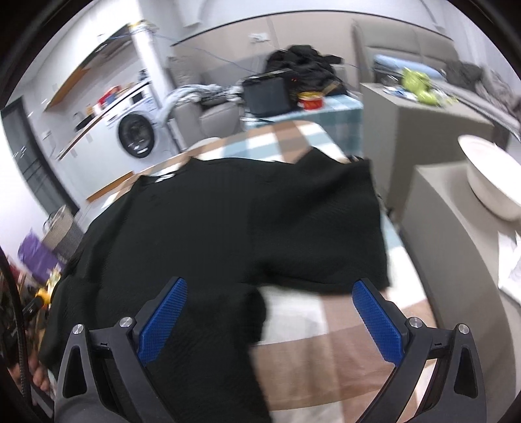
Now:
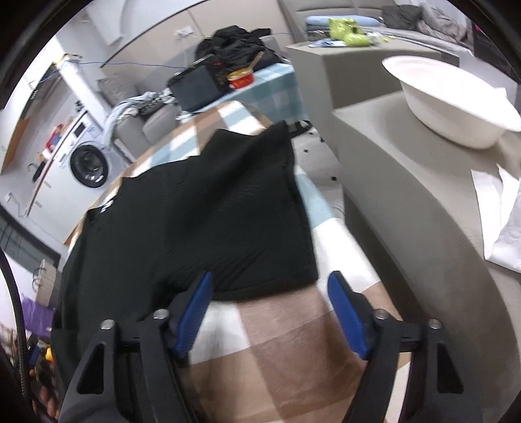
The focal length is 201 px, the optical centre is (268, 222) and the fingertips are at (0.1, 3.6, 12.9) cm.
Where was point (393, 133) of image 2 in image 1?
[455, 196]
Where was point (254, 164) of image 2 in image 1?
[346, 188]
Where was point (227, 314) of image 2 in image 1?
[311, 303]
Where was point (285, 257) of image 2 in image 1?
[365, 267]
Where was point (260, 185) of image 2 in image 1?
[352, 206]
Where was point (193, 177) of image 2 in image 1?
[285, 180]
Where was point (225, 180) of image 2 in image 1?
[321, 193]
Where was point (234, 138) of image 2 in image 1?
[327, 160]
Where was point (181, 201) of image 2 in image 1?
[274, 198]
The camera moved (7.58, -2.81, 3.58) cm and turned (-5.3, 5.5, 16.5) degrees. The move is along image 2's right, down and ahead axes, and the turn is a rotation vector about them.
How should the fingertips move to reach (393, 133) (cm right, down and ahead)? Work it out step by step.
In image 1: (455, 196)
Lens distortion: too large to triangulate
Estimated depth ≈ 13.5 cm
Right of the camera ≈ 10.7 cm
Down from the camera ≈ -7.6 cm
Offset = (right, down, depth) - fingertips = (10.7, -7.6, 13.5) - (0.1, 3.6, 12.9) = (10.6, -11.2, 0.6) cm
Between the fingers? no
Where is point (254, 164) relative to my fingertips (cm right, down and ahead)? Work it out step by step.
In image 1: (346, 188)
Lens distortion: too large to triangulate
Estimated depth ≈ 22.2 cm
Right of the camera ≈ -1.6 cm
Down from the camera ≈ -6.6 cm
Offset = (right, down, depth) - fingertips = (-1.6, -6.6, 22.2) - (0.1, 3.6, 12.9) = (-1.7, -10.2, 9.3) cm
Between the fingers? no
